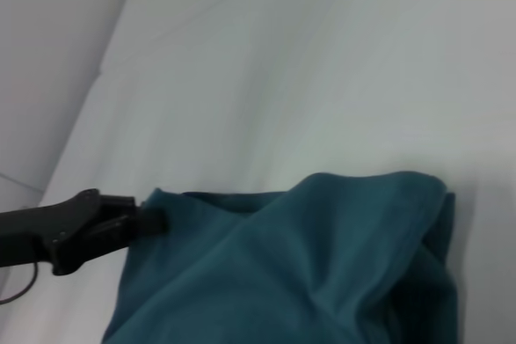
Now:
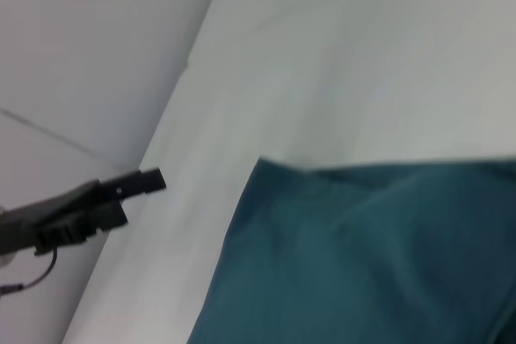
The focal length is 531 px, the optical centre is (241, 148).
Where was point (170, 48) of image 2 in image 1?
[81, 55]
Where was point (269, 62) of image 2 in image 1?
[180, 69]
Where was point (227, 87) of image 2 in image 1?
[139, 96]
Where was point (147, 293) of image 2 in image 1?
[55, 322]
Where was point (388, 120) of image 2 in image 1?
[297, 129]
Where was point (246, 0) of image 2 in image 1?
[158, 5]
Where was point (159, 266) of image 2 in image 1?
[68, 291]
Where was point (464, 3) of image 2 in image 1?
[367, 9]
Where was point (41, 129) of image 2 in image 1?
out of view
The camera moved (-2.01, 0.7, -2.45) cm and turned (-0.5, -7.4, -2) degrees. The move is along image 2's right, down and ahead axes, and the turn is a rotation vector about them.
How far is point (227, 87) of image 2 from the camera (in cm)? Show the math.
Same point in image 1: (139, 96)
Lens distortion: small
With the camera's turn undone = (139, 96) rotated by (0.5, 7.4, 2) degrees = (211, 90)
Parallax in x = 211 - 227 = -16 px
Pixels from centre = 211 - 241 = -30 px
Depth = (focal length * move right - pixels from centre * move ahead) / parallax = (531 * (-2.01) - (-30) * (-2.45)) / (-16) = (-1067.31 - 73.5) / (-16) = -1140.81 / (-16) = 71.3 cm
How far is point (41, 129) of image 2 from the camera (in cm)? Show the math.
Same point in image 1: out of view, so can't triangulate
Depth by eye ≈ 90.0 cm
